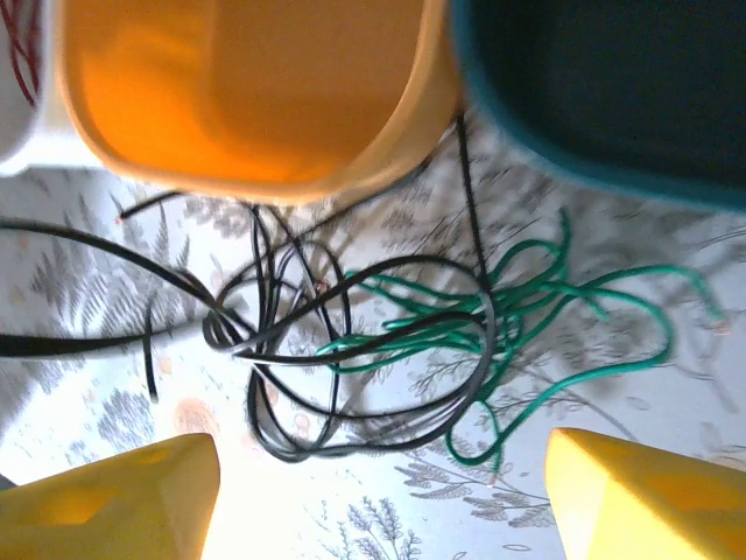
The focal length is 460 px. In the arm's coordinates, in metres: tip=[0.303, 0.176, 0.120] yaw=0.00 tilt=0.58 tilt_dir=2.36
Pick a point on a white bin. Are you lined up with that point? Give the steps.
White bin: at (40, 137)
Where the gripper would land: (477, 362)
Gap right in the picture ~ -0.177 m
Gap up in the picture ~ 0.096 m
Picture right, in the arm's axes = (cos(yaw), sin(yaw)) = (cos(0.00), sin(0.00)) = (1.000, 0.000)
Picture up, in the arm's axes = (-sin(yaw), cos(yaw)) = (0.000, 1.000)
Move = gap right * picture right + gap up * picture up = -0.177 * (1.000, 0.000) + 0.096 * (0.000, 1.000) = (-0.177, 0.096) m
Target = tip + move = (0.303, 0.176) + (-0.177, 0.096) = (0.126, 0.272) m
Length of the move = sqrt((-0.177)**2 + 0.096**2) = 0.201 m
Lined up (within 0.02 m)? 0.201 >= 0.02, so no
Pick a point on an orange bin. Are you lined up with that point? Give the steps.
Orange bin: at (288, 102)
Where the gripper would land: (477, 362)
Gap right in the picture ~ -0.090 m
Gap up in the picture ~ 0.115 m
Picture right, in the arm's axes = (cos(yaw), sin(yaw)) = (cos(0.00), sin(0.00)) = (1.000, 0.000)
Picture up, in the arm's axes = (-sin(yaw), cos(yaw)) = (0.000, 1.000)
Move = gap right * picture right + gap up * picture up = -0.090 * (1.000, 0.000) + 0.115 * (0.000, 1.000) = (-0.090, 0.115) m
Target = tip + move = (0.303, 0.176) + (-0.090, 0.115) = (0.213, 0.291) m
Length of the move = sqrt((-0.090)**2 + 0.115**2) = 0.146 m
Lined up (within 0.02 m)? 0.146 >= 0.02, so no
